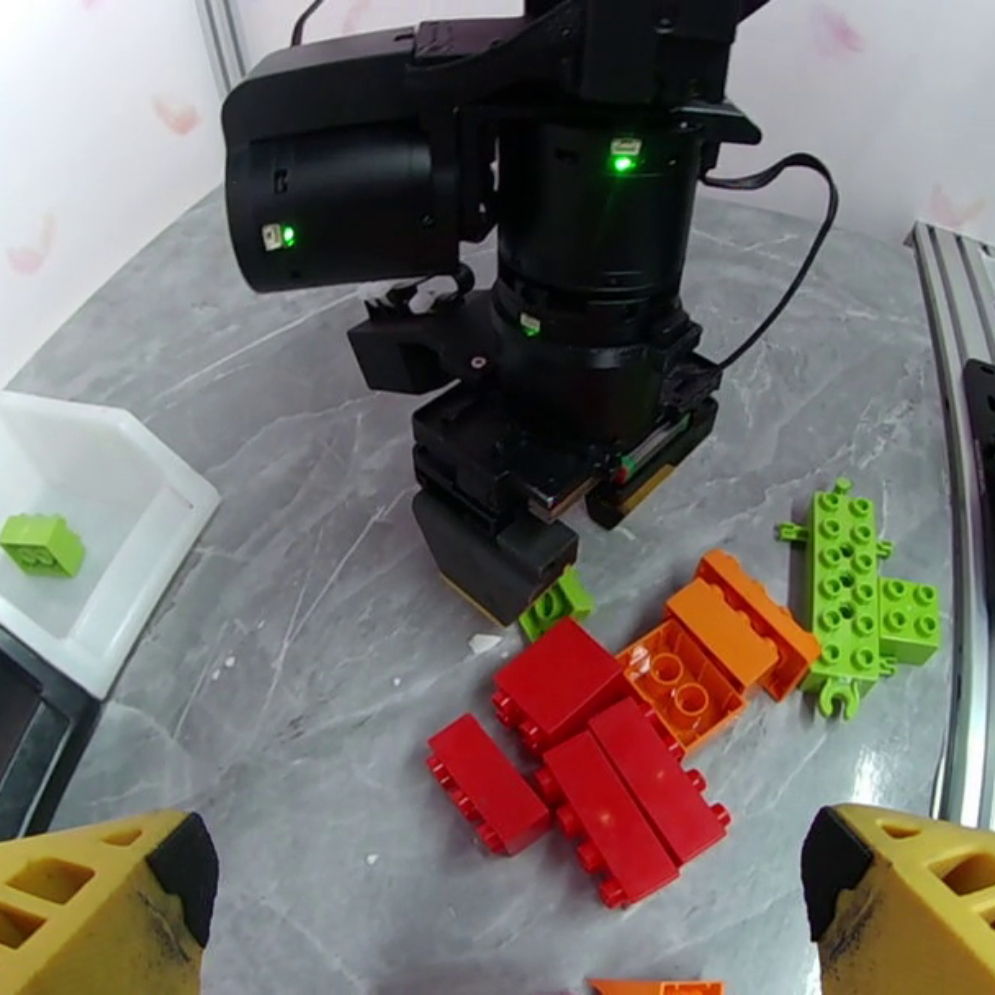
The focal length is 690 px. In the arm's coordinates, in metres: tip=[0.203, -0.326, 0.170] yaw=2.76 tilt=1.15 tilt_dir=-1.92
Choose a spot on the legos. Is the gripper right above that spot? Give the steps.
Legos: at (598, 769)
Where the gripper would land: (553, 926)
Offset right in the image ≈ 0.017 m
Offset up in the image ≈ 0.053 m
Image right, in the arm's axes = (cos(yaw), sin(yaw)) = (cos(2.76), sin(2.76)) = (-0.928, 0.372)
Image up, in the arm's axes = (-sin(yaw), cos(yaw)) = (-0.372, -0.928)
Move = offset right × image right + offset up × image up = 0.017 × (-0.928, 0.372) + 0.053 × (-0.372, -0.928) = (-0.035, -0.043) m
Target = tip + move = (0.203, -0.326) + (-0.035, -0.043) = (0.168, -0.369) m
Distance to move = √((-0.035)² + (-0.043)²) = 0.055 m
Lined up (within 0.02 m)? 0.055 ≥ 0.02, so no
